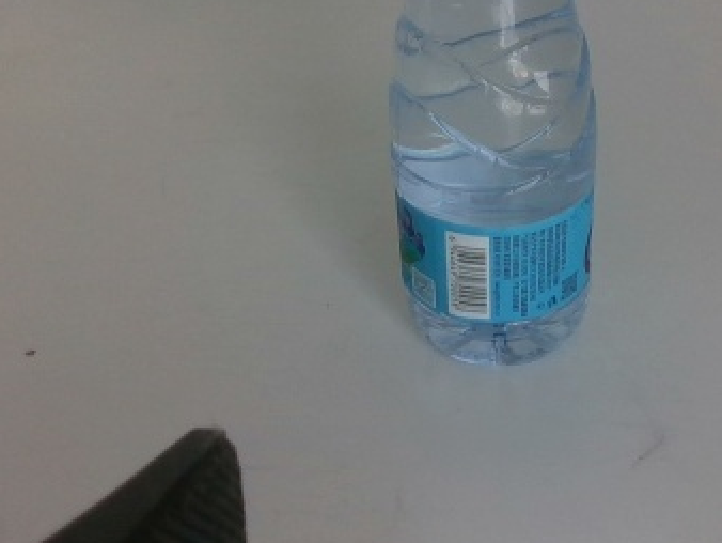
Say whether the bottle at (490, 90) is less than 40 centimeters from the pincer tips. Yes.
